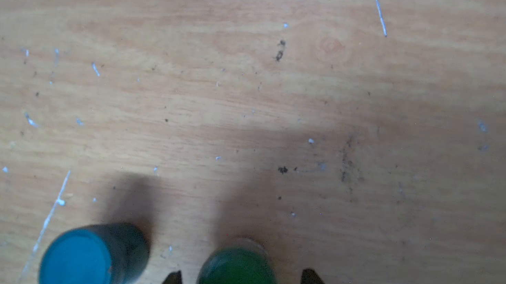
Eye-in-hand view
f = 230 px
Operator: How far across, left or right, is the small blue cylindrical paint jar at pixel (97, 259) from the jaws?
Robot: About 5.7 centimetres left.
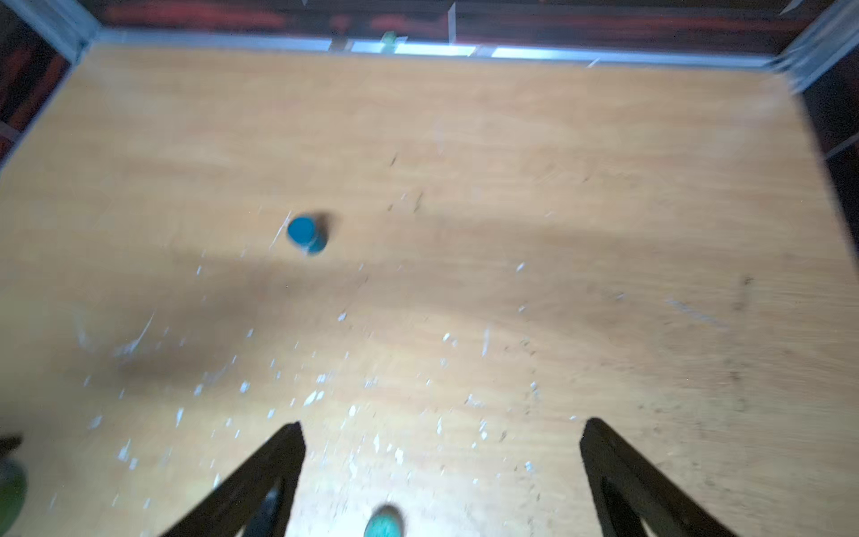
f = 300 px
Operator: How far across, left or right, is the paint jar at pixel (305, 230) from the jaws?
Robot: About 14.7 centimetres left.
